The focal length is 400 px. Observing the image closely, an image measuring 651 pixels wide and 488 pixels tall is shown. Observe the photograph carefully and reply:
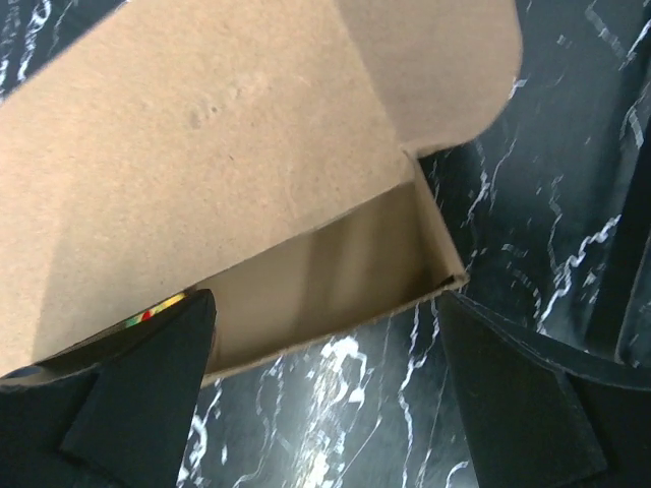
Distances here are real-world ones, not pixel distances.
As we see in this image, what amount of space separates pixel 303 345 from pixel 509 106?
0.652 feet

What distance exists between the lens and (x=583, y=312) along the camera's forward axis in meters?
0.21

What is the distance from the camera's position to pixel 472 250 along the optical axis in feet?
0.78

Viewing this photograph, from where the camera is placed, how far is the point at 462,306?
0.409 feet

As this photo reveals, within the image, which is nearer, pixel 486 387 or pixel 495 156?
pixel 486 387

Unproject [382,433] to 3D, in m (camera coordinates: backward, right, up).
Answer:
(-0.241, 0.032, -0.113)

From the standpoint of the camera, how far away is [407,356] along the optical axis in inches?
9.55

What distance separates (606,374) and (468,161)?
0.19 meters

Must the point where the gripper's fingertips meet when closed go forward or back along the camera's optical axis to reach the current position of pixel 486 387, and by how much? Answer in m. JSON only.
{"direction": "back", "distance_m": 0.044}

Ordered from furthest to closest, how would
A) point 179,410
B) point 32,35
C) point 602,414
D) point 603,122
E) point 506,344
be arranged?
point 32,35
point 603,122
point 179,410
point 506,344
point 602,414

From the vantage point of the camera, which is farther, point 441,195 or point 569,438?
point 441,195

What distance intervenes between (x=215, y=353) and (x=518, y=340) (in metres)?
0.23

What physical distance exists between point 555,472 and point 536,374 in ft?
0.06

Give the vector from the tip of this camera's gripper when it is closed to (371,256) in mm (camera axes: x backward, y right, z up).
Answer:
(-95, 28, 14)

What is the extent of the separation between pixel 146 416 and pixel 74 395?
1.21 inches

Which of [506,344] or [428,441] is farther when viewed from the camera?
[428,441]

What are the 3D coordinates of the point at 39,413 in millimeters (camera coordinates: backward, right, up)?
(-60, -44, -25)

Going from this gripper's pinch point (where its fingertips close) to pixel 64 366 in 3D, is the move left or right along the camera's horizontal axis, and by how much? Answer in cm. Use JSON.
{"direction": "left", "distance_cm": 5.1}

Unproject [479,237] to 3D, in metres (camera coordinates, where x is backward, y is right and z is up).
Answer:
(-0.237, 0.090, 0.007)

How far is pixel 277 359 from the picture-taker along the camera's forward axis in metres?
0.27

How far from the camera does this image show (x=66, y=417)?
66 mm

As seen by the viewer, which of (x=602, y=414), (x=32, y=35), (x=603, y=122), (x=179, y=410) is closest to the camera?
(x=602, y=414)

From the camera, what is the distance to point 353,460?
24.5 cm

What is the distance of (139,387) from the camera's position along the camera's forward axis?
0.09m

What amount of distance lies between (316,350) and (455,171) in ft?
0.47

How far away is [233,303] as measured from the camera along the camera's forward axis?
267 mm

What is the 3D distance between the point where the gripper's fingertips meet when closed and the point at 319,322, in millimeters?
112
